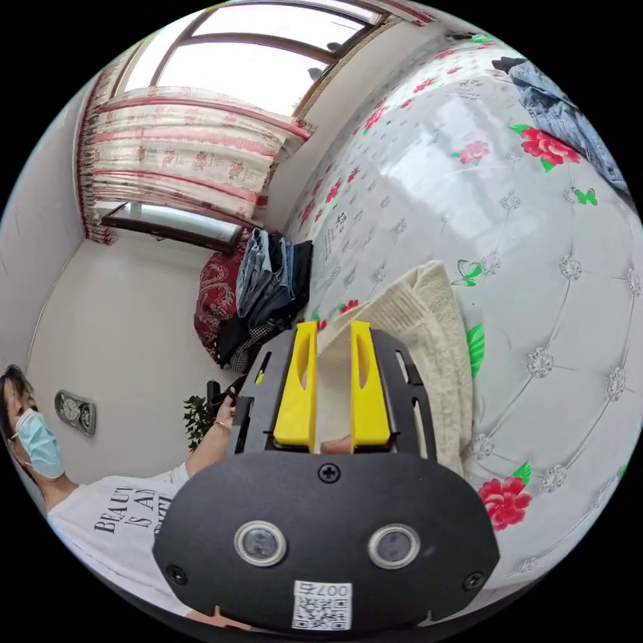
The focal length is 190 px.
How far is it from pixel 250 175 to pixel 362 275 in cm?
146.1

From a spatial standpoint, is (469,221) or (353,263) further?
(353,263)

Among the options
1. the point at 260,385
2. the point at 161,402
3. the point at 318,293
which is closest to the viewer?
the point at 260,385

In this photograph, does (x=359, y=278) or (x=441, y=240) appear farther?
(x=359, y=278)

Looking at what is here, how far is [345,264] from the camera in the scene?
0.518 m

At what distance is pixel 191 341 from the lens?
1.386 metres

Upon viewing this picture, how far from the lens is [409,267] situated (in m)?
0.311

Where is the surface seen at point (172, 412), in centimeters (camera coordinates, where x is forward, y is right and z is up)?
(109.5, -118.2, -65.2)

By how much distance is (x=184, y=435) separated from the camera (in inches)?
42.23

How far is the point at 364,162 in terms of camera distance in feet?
1.890

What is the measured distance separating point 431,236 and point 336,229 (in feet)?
1.440

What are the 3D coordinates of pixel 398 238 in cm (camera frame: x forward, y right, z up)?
(35.0, 15.4, 18.7)

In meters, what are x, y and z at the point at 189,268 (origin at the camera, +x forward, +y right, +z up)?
(1.557, -1.352, 0.595)

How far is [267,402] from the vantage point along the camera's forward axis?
0.071m

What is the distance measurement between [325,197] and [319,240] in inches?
13.31

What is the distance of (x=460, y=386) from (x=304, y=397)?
187 mm

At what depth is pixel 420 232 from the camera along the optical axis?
11.73 inches

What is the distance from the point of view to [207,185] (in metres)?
1.055

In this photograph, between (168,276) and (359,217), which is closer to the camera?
(359,217)

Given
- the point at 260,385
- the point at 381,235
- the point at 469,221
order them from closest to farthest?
the point at 260,385
the point at 469,221
the point at 381,235

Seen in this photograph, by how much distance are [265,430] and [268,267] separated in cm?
61.5

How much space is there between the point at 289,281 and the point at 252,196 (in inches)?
45.64

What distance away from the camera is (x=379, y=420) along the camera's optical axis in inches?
2.50
